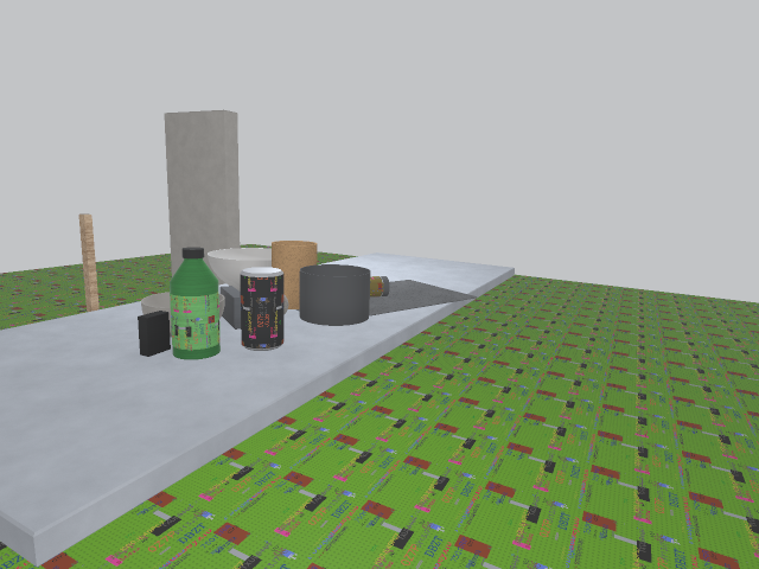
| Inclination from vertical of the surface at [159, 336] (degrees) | 0 |
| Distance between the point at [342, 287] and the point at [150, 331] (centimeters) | 32.6 |
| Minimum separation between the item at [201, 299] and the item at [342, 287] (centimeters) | 19.4 |
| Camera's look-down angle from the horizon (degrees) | 11 |
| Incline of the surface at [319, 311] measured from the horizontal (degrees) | 90 |
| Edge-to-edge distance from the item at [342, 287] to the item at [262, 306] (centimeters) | 10.9 |
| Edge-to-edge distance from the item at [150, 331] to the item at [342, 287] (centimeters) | 25.2 |
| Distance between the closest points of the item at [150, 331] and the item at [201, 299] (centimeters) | 1.0 |
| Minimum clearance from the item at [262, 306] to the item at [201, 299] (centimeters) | 3.2 |
